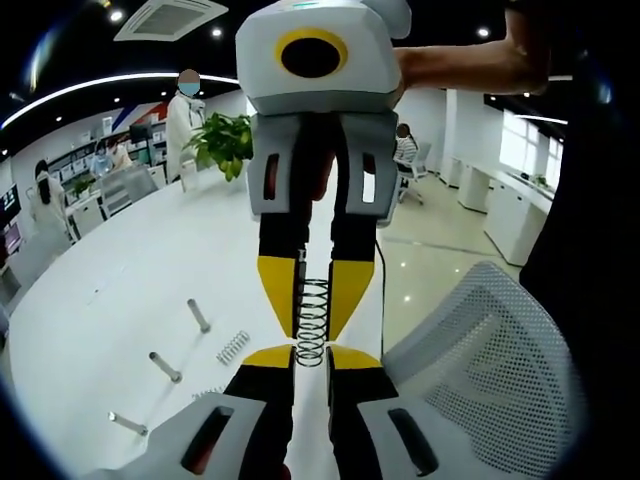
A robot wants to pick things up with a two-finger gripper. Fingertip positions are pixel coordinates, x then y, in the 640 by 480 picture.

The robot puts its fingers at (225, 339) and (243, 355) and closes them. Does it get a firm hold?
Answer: Yes

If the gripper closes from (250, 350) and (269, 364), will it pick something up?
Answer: No

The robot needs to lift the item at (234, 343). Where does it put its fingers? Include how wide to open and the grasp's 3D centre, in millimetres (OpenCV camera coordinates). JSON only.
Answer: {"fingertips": [[225, 341], [242, 353]], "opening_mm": 33, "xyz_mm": [-103, 125, 236]}

